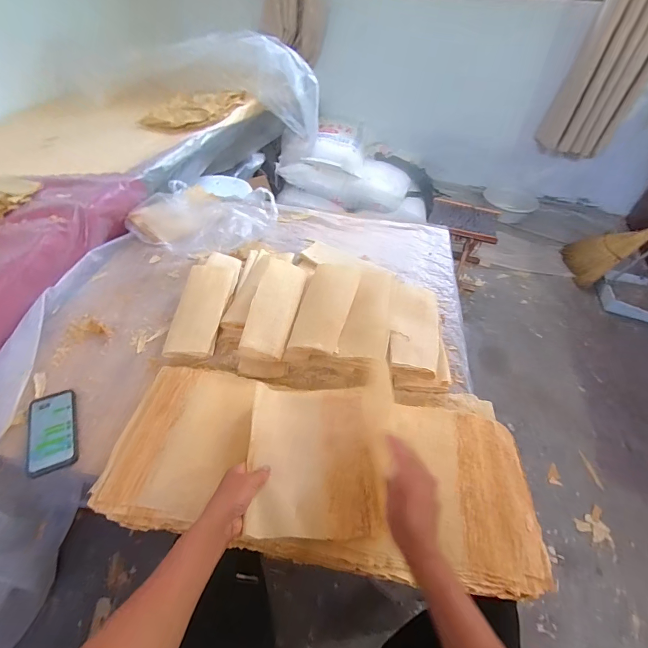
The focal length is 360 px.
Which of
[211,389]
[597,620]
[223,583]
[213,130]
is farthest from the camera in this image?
[213,130]

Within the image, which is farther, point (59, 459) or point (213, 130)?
point (213, 130)

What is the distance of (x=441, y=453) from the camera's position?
649mm

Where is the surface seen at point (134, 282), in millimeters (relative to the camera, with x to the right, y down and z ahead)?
(-520, -114, 995)

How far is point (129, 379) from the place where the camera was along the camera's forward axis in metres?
0.78

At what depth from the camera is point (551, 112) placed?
2.12 meters

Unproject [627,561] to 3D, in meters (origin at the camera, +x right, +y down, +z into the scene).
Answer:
(0.862, 0.675, 1.030)

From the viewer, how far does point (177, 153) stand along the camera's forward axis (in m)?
1.27

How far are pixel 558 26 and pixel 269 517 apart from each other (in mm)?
2753

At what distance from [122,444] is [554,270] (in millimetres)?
2164

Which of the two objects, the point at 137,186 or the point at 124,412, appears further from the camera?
the point at 137,186

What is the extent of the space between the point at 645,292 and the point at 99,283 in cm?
229.5

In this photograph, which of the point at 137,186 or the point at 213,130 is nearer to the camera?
the point at 137,186

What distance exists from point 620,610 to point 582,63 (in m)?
2.35

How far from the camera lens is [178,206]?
1182 mm

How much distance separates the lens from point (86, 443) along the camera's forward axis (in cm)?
68.3

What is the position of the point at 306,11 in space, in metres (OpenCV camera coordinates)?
(-0.096, -1.719, 1.996)

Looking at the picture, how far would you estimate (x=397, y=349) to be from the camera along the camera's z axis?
2.641 ft

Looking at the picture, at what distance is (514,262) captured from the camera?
2045 millimetres

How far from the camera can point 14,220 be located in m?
0.94

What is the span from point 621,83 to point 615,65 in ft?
0.36

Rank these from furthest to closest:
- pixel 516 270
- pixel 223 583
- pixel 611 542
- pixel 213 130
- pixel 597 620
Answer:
pixel 516 270, pixel 213 130, pixel 611 542, pixel 597 620, pixel 223 583

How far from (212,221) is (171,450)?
0.65 meters
